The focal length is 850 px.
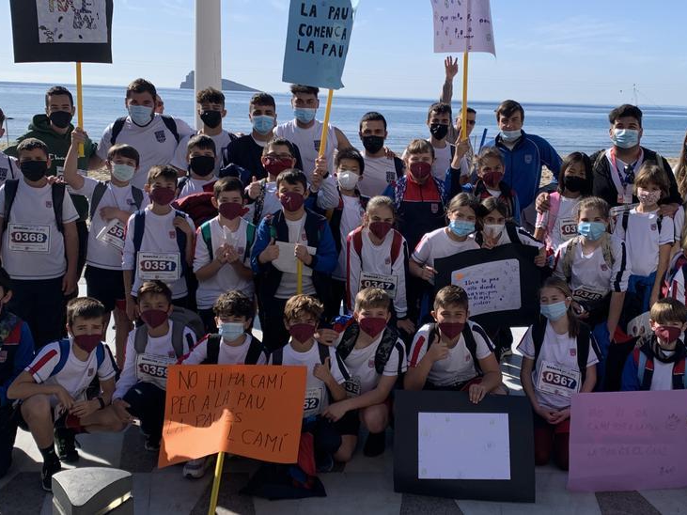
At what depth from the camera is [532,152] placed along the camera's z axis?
23.4 ft

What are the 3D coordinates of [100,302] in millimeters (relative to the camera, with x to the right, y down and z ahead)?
(-1594, 294, 5711)

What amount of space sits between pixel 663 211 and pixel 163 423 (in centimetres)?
361

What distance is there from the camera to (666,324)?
500cm

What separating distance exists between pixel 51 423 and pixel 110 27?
3.88 m

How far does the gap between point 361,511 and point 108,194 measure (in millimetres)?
3152

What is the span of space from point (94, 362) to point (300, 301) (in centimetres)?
130

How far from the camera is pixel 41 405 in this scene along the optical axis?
503cm

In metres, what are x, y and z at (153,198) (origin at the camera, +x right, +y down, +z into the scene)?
(-1.31, -0.41, 5.97)

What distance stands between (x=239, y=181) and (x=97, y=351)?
4.92 ft

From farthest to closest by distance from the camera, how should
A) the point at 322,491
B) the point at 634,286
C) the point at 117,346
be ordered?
1. the point at 117,346
2. the point at 634,286
3. the point at 322,491

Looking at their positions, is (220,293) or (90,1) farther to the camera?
(90,1)

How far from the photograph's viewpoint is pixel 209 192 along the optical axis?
6530 millimetres

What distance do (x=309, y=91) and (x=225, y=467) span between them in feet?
11.8

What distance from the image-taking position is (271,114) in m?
7.42

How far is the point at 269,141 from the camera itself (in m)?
7.28

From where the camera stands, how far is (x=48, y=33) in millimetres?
7384

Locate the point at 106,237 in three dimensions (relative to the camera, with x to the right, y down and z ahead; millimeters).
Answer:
(-1709, -146, 6291)

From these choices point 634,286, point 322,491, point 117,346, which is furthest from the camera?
point 117,346

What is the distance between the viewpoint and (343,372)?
5.24 m

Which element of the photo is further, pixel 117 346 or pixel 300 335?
pixel 117 346

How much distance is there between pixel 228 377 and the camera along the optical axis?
16.2ft
